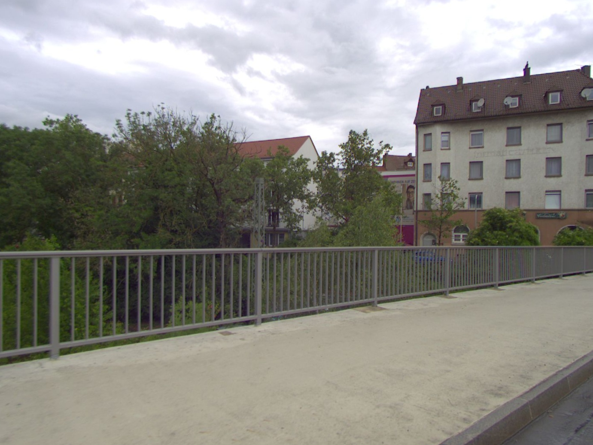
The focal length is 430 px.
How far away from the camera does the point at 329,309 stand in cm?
1484

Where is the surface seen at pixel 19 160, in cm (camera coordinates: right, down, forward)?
(-2906, -621, 4326)

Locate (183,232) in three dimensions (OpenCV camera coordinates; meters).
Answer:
(-9.75, 0.83, 36.17)

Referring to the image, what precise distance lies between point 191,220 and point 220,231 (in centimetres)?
288

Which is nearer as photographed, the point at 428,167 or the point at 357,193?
the point at 357,193

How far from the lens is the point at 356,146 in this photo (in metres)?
37.8

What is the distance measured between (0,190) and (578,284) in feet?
160

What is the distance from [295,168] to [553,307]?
34.2 metres

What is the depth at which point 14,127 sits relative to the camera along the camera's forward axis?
162 feet

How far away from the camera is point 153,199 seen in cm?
3572

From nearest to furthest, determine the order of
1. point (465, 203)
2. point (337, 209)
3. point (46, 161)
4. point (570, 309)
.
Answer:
1. point (570, 309)
2. point (337, 209)
3. point (465, 203)
4. point (46, 161)

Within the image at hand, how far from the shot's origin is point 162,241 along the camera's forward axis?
32.9 metres

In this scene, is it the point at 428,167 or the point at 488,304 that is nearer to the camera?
the point at 488,304

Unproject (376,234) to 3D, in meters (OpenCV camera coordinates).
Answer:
(3.08, 0.46, 16.65)

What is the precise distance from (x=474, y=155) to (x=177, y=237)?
30952mm

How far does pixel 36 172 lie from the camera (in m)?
43.0

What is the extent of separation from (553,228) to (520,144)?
8.40 m

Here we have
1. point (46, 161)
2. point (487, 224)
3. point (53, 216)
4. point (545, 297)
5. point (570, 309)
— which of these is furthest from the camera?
point (46, 161)

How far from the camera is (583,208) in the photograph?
4139cm

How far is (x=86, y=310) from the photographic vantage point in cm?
3003

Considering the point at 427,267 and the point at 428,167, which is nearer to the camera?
the point at 427,267

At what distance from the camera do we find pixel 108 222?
31.1m

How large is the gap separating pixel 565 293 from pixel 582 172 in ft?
125
